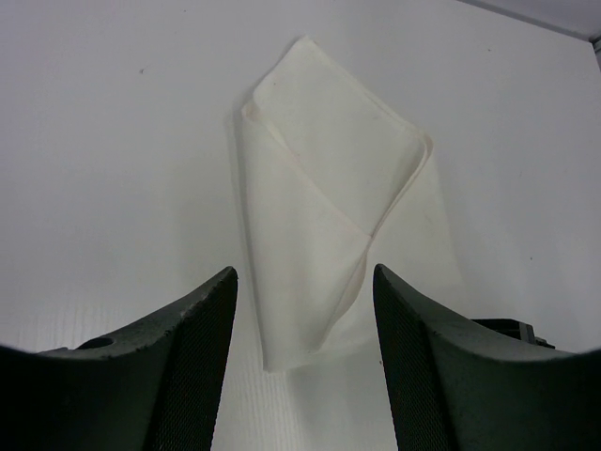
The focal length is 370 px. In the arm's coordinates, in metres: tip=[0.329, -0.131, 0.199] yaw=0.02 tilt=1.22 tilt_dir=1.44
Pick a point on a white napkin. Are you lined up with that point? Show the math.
White napkin: pixel (343, 196)
Where the gripper would land, going straight down: (221, 311)
Gap right in the picture ≈ 0.119 m
Gap up in the picture ≈ 0.122 m
Picture right, in the arm's axes = (cos(yaw), sin(yaw)) = (cos(0.02), sin(0.02)) = (1.000, 0.020)
Picture up, in the arm's axes = (-sin(yaw), cos(yaw)) = (-0.020, 1.000)
Move = gap right * picture right + gap up * picture up = 0.119 * (1.000, 0.020) + 0.122 * (-0.020, 1.000) = (0.117, 0.124) m
New position = tip + move = (0.329, -0.131) + (0.117, 0.124) = (0.446, -0.007) m
Length of the move = sqrt(0.117^2 + 0.124^2) = 0.170 m
Lined up (within 0.02 m)? 0.170 >= 0.02, so no
